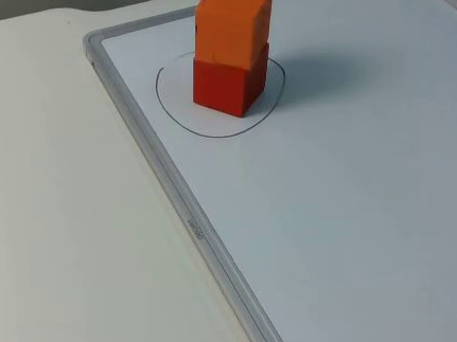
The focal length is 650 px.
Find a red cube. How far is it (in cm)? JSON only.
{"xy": [228, 84], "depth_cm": 56.3}
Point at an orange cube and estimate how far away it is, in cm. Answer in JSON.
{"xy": [232, 21], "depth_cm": 51.8}
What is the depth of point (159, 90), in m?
0.62
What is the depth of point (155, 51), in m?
0.66
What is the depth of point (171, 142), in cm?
56.9
